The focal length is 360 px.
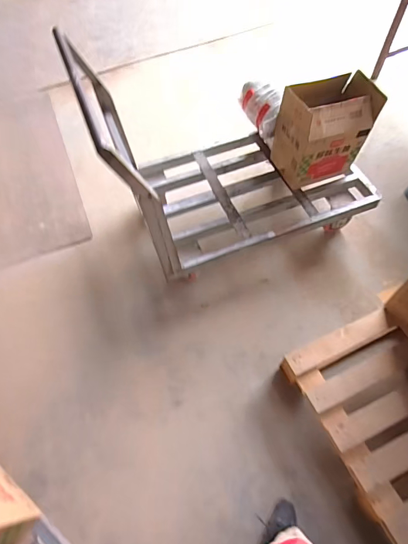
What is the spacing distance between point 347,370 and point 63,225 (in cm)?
145.1

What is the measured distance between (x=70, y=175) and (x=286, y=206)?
1247 mm

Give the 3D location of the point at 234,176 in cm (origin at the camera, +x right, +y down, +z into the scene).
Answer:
(16.4, -50.9, 189.9)

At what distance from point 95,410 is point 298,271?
3.273 ft

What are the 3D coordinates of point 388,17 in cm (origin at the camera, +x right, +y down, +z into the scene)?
(112.8, -155.5, 217.6)

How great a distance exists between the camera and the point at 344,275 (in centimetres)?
159.2

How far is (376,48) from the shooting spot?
2.271 m

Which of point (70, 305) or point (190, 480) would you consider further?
point (70, 305)

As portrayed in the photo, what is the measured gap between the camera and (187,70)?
7.411 feet

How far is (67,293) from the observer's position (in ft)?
4.995

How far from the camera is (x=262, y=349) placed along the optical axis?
4.634 ft

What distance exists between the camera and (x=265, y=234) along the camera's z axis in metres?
1.405

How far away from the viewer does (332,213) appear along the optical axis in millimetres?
1449

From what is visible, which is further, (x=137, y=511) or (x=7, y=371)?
(x=7, y=371)

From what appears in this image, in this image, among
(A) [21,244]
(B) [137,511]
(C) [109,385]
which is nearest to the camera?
(B) [137,511]

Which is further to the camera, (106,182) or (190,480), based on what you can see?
(106,182)

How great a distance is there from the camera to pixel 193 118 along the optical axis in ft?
7.105

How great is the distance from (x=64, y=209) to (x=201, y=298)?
3.005ft

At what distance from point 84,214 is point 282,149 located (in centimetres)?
102.5

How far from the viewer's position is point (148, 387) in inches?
53.24

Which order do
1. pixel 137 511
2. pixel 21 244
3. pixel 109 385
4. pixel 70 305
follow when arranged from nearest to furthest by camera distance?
pixel 137 511 → pixel 109 385 → pixel 70 305 → pixel 21 244

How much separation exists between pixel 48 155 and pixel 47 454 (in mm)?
1656

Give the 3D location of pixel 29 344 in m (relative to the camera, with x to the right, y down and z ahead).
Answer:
(-0.707, 0.293, 1.437)
